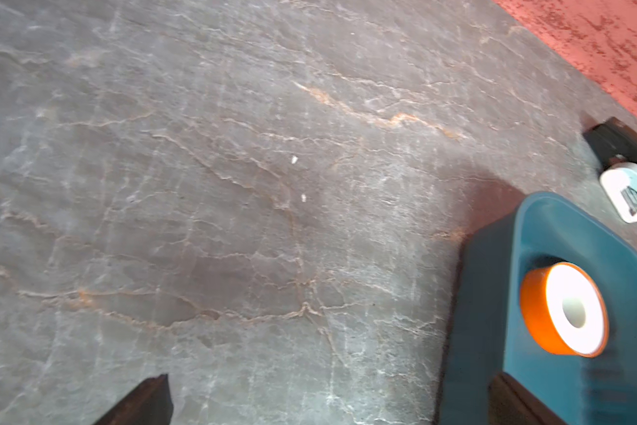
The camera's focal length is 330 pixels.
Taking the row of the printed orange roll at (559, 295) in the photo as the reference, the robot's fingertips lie below it.
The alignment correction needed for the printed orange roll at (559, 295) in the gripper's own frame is 19.3 cm to the right and 9.8 cm down.
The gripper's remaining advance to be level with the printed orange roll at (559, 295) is 14.9 cm.
